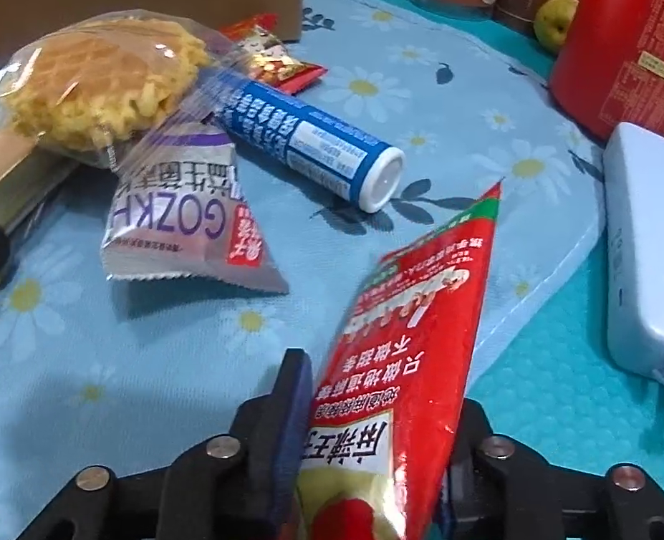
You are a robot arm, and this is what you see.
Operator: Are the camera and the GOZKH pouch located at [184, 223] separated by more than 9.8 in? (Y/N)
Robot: N.
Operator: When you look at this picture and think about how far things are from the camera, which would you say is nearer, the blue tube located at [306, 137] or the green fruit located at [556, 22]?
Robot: The blue tube is nearer.
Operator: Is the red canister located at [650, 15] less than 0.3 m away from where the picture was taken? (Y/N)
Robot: Y.
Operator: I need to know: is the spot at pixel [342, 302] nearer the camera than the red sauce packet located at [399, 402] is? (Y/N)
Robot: N.
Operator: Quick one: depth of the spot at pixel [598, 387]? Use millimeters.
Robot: Around 137 mm.
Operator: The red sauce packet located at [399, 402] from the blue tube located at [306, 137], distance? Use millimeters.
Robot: Estimated: 117 mm.
